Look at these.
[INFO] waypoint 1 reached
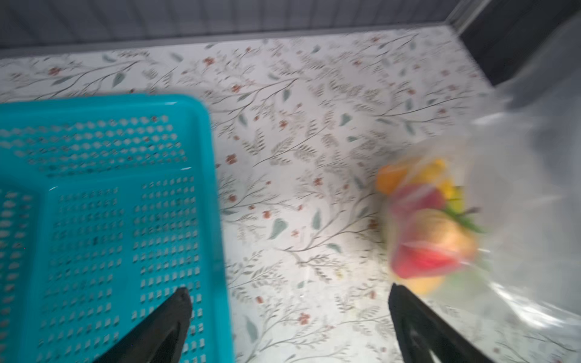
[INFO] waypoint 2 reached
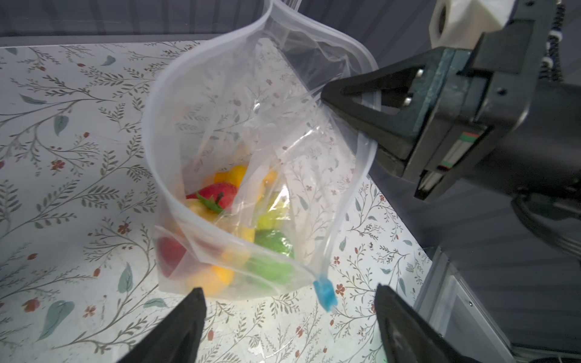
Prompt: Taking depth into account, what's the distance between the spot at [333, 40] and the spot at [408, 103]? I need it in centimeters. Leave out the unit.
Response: 7.4

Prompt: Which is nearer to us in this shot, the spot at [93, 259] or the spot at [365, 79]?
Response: spot at [365, 79]

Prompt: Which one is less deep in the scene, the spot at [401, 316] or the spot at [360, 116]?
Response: spot at [401, 316]

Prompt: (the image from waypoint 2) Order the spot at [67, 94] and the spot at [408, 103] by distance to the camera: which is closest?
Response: spot at [408, 103]

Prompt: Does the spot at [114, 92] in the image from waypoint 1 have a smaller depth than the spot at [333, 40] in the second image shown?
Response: nope

